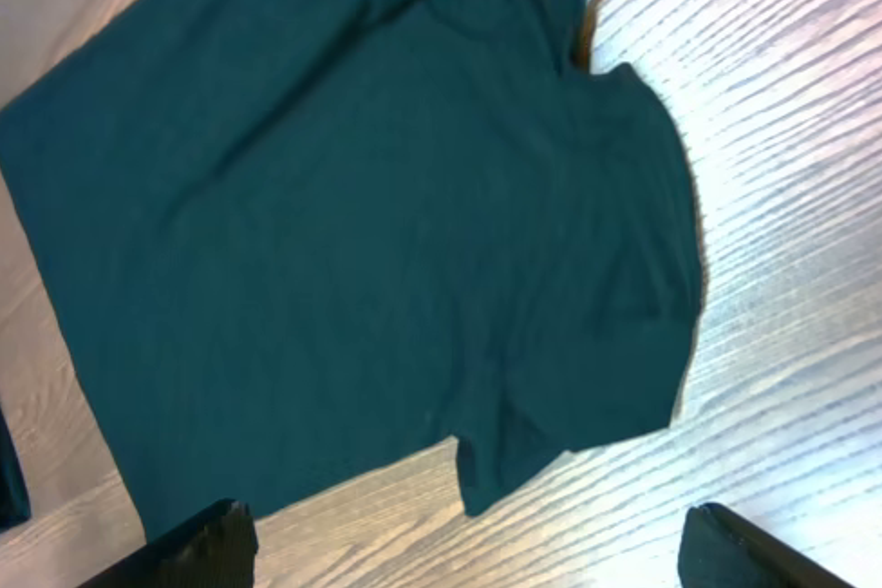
State whether the dark cloth at <356, 208> appears left or right of the gripper. -> left
Along the direction of approach, how far does the dark cloth at <356, 208> lie ahead of the tips in cm? -> 36.1 cm
